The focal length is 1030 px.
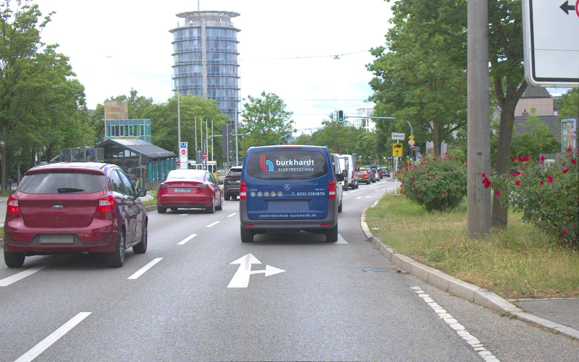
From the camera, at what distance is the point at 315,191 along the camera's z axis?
1890cm

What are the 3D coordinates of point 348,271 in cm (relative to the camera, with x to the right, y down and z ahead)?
(86, 132, 1465)

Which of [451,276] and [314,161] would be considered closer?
[451,276]

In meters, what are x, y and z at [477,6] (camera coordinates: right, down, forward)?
(3.65, -3.25, 19.82)

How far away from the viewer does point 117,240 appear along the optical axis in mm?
14123

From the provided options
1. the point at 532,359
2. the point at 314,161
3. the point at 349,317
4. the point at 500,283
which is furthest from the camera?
the point at 314,161

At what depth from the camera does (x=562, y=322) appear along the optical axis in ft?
30.7

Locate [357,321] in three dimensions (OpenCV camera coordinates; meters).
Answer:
(0.68, 1.39, 9.98)

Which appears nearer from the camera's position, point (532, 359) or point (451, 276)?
point (532, 359)

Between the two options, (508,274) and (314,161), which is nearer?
(508,274)

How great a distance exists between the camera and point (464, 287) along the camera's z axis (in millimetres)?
11402

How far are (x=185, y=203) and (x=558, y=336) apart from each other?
2468cm

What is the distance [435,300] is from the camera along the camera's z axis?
36.9 ft

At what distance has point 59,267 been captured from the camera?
14881 mm

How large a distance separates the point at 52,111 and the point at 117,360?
70.1 m

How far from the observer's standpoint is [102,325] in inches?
379

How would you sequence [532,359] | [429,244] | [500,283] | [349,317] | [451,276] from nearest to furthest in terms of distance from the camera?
[532,359]
[349,317]
[500,283]
[451,276]
[429,244]

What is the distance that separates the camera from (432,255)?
15.3 meters

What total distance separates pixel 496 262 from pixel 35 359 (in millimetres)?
6565

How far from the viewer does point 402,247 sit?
16461 mm

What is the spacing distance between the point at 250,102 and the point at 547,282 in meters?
69.2

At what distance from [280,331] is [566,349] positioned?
254cm

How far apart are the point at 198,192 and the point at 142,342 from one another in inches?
943
